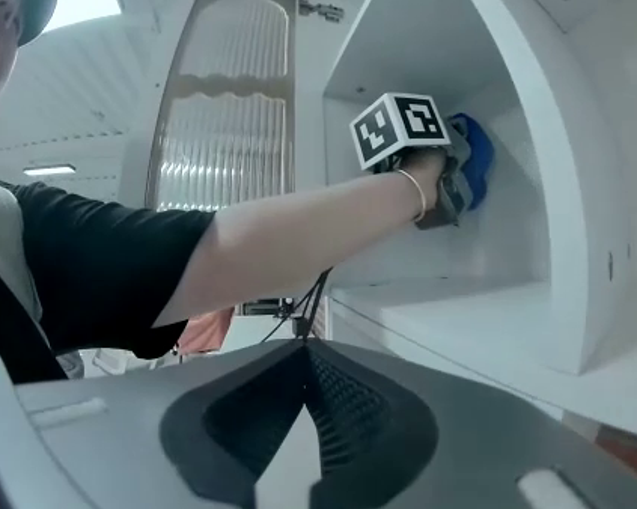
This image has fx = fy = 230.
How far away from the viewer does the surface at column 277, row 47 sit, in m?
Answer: 0.304 m.
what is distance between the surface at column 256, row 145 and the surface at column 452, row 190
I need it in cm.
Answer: 27.1 cm.
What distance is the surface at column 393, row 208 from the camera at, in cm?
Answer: 22.6 cm.
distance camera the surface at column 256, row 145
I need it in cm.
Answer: 30.1 cm.
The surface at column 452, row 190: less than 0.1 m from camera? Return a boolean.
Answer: False
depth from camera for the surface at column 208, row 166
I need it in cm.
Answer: 28.7 cm.
